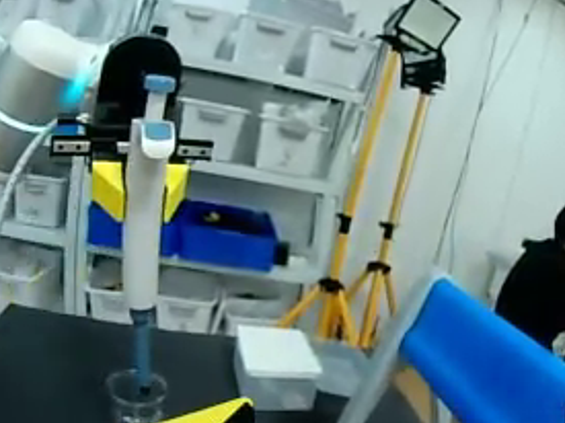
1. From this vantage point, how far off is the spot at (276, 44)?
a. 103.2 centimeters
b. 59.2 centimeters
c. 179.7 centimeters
c. 179.7 centimeters
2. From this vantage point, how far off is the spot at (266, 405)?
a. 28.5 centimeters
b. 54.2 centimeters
b. 54.2 centimeters
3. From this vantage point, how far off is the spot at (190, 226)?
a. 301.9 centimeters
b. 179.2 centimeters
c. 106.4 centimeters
b. 179.2 centimeters
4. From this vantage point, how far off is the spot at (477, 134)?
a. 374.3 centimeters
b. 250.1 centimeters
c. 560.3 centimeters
b. 250.1 centimeters
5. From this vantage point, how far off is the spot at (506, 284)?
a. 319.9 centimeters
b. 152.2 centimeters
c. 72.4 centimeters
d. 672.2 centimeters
b. 152.2 centimeters
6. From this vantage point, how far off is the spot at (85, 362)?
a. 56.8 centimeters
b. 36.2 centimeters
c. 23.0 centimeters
a. 56.8 centimeters
